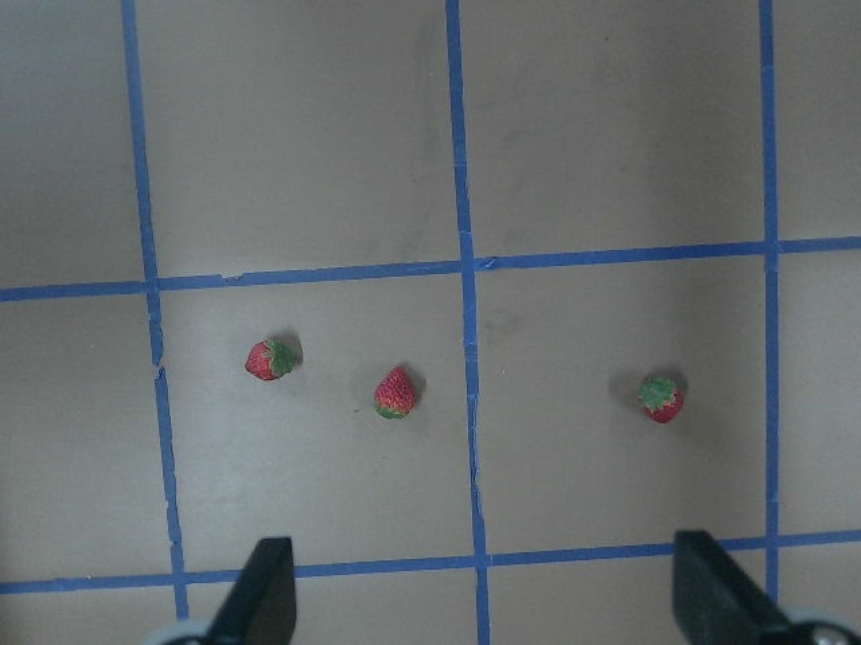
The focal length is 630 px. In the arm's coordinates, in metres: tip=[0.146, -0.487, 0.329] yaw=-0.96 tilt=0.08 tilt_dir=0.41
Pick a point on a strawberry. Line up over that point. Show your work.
Strawberry: pixel (396, 395)
Spot straight below the gripper: (446, 387)
Offset right in the image ≈ -0.038 m
Offset up in the image ≈ -0.002 m
Image right, in the arm's axes = (cos(yaw), sin(yaw)) = (cos(-0.96), sin(-0.96)) = (0.574, -0.819)
Image up, in the arm's axes = (-sin(yaw), cos(yaw)) = (0.819, 0.574)
Move = offset right · image right + offset up · image up = -0.038 · (0.574, -0.819) + (-0.002) · (0.819, 0.574) = (-0.023, 0.030) m
Target = tip + move = (0.146, -0.487) + (-0.023, 0.030) = (0.123, -0.457) m
Distance to move = √((-0.023)² + 0.030²) = 0.038 m
Lined up before moving (within 0.02 m)? 0.038 ≥ 0.02, so no
